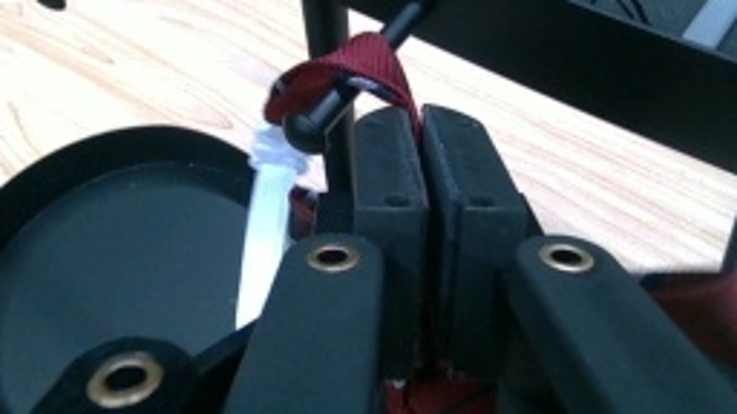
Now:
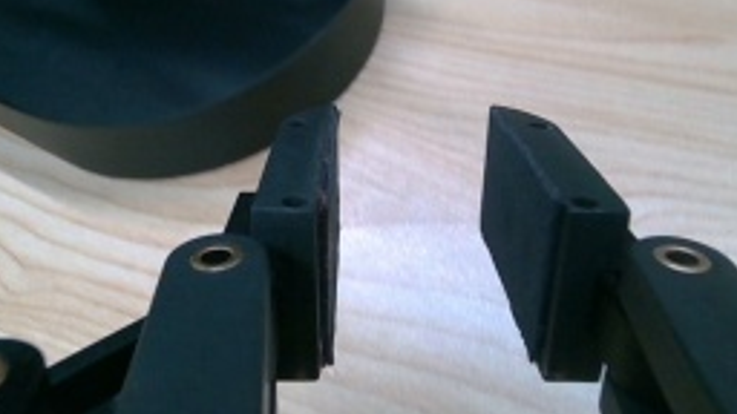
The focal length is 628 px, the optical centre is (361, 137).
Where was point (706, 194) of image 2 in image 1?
out of view
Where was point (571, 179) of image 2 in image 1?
on the gripper
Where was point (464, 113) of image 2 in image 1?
out of view
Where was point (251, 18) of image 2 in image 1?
out of view
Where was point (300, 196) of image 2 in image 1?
on the gripper
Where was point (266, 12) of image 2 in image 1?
out of view
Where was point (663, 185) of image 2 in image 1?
out of view
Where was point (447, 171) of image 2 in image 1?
out of view
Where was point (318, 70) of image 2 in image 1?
out of view
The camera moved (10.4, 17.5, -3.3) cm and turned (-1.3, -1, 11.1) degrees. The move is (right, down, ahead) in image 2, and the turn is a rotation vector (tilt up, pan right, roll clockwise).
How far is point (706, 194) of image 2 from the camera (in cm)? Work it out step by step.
In image 1: out of view, so can't triangulate
Estimated depth ≈ 17.6 cm
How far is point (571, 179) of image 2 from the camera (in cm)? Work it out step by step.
In image 1: it moves with the camera, so can't triangulate
Estimated depth ≈ 8.0 cm
